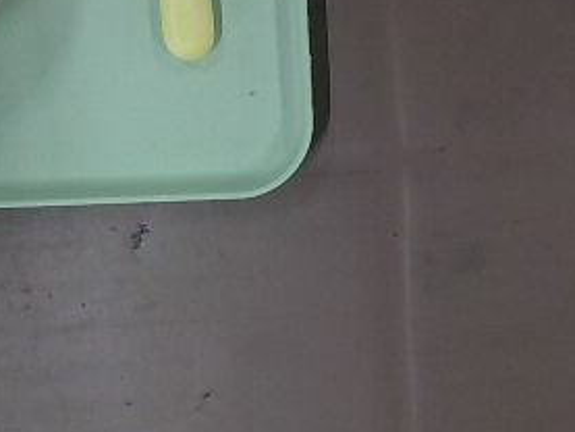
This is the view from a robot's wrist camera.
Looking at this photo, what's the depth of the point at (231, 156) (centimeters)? 43.7 cm
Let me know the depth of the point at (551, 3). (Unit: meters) 0.411 m
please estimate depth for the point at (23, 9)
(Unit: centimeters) 42.9 cm
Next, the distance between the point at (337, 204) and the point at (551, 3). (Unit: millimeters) 130 mm
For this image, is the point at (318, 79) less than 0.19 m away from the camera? No
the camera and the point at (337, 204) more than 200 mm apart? Yes
